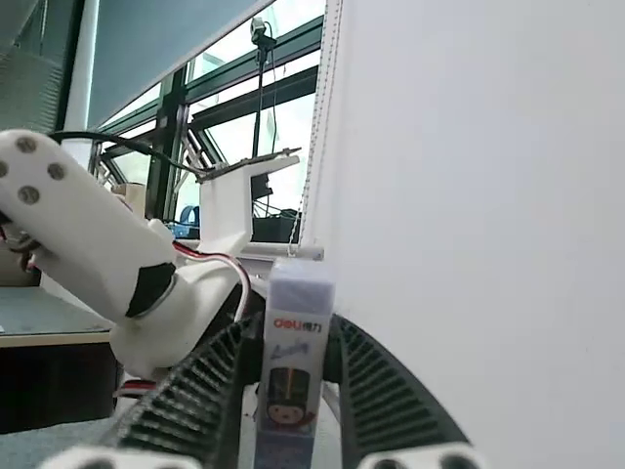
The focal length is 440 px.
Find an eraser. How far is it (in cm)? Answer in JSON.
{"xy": [291, 392], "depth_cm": 12.1}
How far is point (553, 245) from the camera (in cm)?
46.4
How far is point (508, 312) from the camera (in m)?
0.49
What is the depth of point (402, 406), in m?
0.09
